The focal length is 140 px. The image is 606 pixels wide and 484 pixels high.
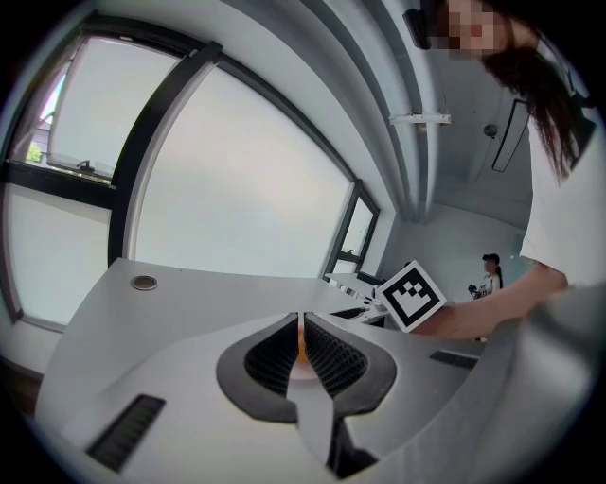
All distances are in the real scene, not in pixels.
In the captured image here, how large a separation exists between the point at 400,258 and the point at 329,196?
2.183 metres

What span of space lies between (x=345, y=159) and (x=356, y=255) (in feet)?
4.281

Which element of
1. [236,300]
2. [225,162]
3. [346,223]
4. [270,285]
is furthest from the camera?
[346,223]

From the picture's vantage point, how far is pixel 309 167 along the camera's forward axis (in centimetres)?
102.5

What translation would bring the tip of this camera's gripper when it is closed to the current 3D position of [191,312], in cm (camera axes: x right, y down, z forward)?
(-23.1, 8.7, 11.5)

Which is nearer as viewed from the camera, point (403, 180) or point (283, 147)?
point (283, 147)

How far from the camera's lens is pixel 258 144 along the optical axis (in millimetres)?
717

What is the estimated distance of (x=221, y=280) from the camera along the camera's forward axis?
1.326ft

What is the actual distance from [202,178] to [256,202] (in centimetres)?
33.3

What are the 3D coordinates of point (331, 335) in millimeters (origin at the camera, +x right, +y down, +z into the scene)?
(16, 54, 74)

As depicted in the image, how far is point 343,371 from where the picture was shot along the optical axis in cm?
6.2

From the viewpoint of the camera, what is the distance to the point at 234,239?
2.641ft

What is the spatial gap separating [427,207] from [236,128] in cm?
244.0

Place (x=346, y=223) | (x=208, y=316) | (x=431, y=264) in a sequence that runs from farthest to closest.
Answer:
1. (x=431, y=264)
2. (x=346, y=223)
3. (x=208, y=316)

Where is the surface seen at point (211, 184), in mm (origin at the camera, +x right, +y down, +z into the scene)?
(-471, -296, 630)

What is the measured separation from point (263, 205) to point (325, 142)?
0.700 meters

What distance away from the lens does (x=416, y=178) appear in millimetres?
1212

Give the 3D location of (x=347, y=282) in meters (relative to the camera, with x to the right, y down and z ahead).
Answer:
(0.343, 0.309, 1.062)

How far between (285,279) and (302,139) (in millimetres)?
958

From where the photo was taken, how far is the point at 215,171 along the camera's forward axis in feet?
2.034

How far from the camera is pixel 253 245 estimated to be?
90.3 cm

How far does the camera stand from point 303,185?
1.041 m

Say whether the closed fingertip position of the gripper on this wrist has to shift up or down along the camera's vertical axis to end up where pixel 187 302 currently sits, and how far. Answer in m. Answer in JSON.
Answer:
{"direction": "down", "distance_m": 0.076}

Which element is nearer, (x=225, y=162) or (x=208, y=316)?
(x=208, y=316)

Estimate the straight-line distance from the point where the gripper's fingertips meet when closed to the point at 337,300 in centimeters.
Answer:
52.5

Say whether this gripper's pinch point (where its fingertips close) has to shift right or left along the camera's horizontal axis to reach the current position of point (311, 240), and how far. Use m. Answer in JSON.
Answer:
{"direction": "right", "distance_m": 0.058}

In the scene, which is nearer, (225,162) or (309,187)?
(225,162)
